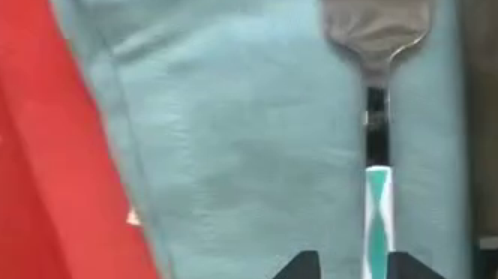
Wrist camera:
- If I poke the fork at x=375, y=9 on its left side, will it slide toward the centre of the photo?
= no
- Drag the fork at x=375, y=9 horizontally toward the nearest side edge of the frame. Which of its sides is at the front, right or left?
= right
